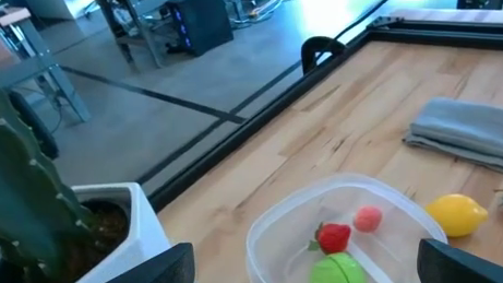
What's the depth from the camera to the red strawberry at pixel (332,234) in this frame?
Roughly 36.5 centimetres
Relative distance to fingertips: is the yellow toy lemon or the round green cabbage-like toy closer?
The round green cabbage-like toy
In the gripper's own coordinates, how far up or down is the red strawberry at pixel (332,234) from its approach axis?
Down: 10.8 centimetres
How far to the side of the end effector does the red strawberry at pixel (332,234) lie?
Right: 5.1 centimetres
